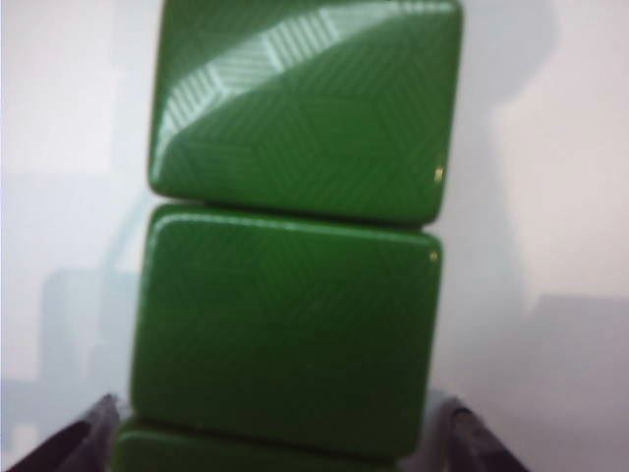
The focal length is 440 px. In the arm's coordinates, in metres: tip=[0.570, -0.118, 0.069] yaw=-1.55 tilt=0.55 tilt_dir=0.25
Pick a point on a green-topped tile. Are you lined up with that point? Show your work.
Green-topped tile: pixel (307, 107)
Going straight down, the gripper lands at: (292, 395)
Error right in the picture ≈ 0.011 m
Error up in the picture ≈ 0.055 m
Picture right, in the arm's axes = (cos(yaw), sin(yaw)) = (cos(-1.55), sin(-1.55)) = (0.021, -1.000)
Picture up, in the arm's axes = (-sin(yaw), cos(yaw)) = (1.000, 0.021)
Move = error right * picture right + error up * picture up = 0.011 * (0.021, -1.000) + 0.055 * (1.000, 0.021) = (0.055, -0.010) m
Target = tip + move = (0.570, -0.118) + (0.055, -0.010) = (0.625, -0.128) m
Distance to move = sqrt(0.055^2 + (-0.010)^2) = 0.056 m
Lined up (within 0.02 m)? 0.056 >= 0.02, so no
